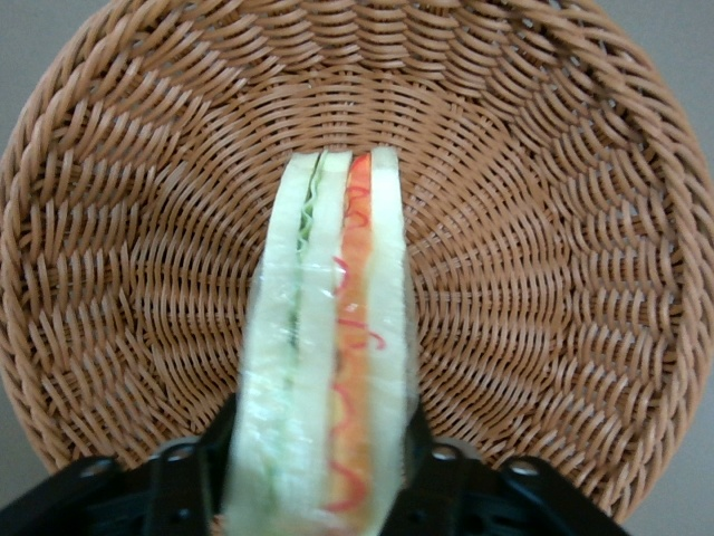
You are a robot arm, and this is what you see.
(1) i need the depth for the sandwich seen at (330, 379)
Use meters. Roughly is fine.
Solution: approximately 0.13 m
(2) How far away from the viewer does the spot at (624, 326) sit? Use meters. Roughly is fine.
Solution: approximately 0.19 m
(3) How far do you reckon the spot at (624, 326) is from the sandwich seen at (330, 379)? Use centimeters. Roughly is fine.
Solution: approximately 14 cm
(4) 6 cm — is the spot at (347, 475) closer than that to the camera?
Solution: no
